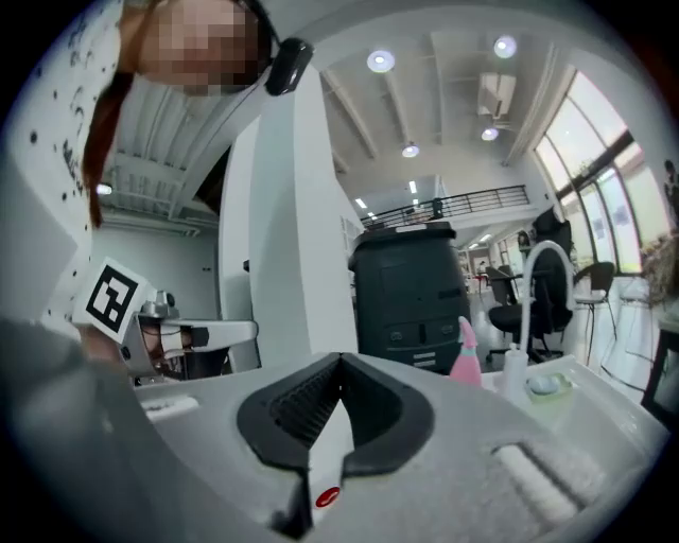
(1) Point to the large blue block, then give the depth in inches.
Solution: I can't see the large blue block here.
